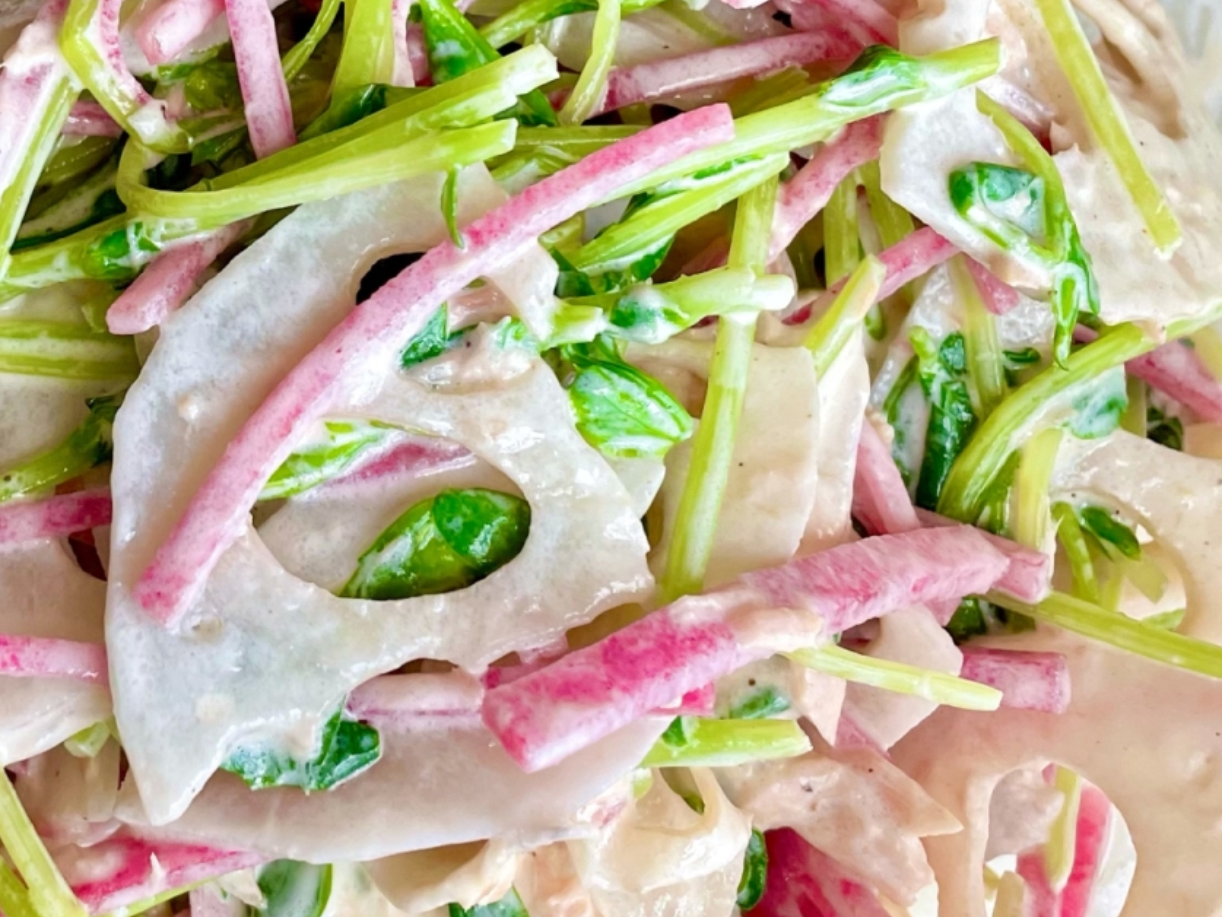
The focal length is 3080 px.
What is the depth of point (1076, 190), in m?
0.272
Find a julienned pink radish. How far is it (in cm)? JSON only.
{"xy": [389, 338], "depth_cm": 24.6}
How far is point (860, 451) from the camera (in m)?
0.269
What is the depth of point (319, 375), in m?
0.245
